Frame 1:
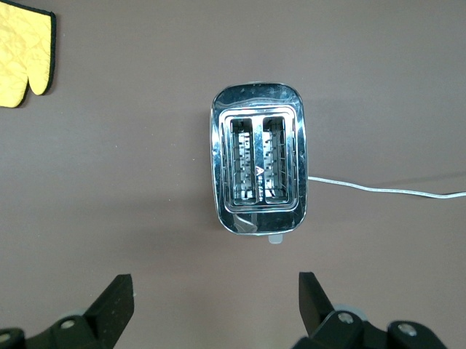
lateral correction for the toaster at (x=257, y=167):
right
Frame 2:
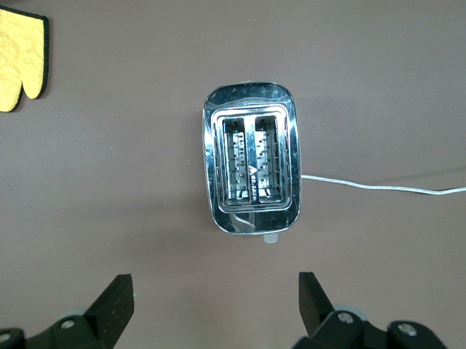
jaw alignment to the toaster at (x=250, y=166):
4.0 centimetres to the right, then 4.0 centimetres up
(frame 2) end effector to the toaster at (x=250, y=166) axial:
29.9 centimetres
